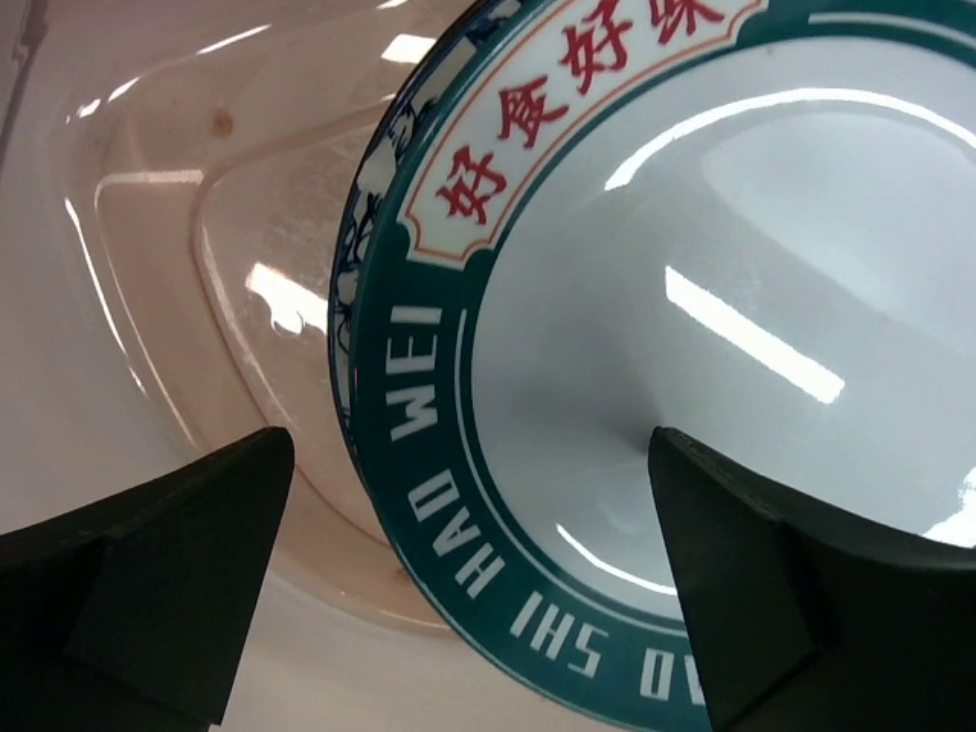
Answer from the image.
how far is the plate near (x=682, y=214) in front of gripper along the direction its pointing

around 1.3in

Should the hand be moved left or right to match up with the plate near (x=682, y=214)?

right

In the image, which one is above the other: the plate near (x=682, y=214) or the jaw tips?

the plate near (x=682, y=214)

